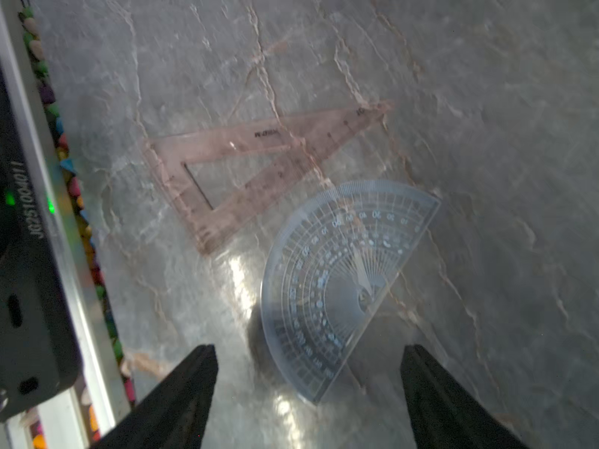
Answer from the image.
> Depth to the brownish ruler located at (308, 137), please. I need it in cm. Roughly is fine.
13cm
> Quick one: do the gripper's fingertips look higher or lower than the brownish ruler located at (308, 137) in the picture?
Lower
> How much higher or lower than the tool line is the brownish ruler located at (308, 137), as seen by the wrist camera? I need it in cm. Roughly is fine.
Up by 7cm
